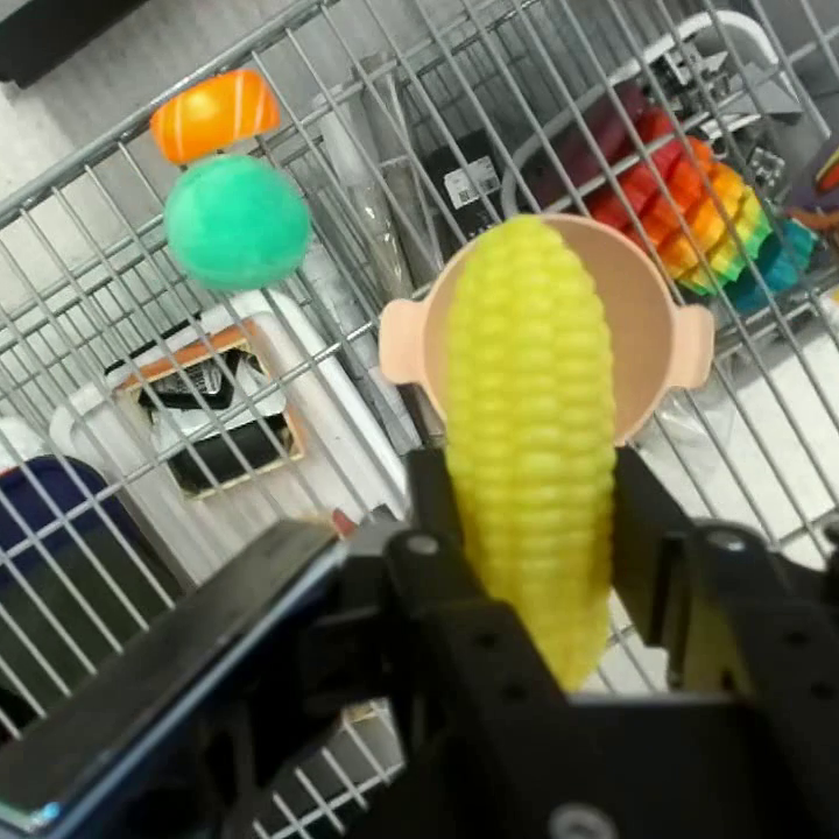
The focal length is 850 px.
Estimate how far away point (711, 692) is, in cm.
10.9
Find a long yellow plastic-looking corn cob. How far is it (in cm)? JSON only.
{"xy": [529, 452], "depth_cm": 14.8}
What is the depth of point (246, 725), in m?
0.104
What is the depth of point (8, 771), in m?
0.081
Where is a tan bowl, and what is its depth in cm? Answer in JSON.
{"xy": [410, 328], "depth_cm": 39.5}
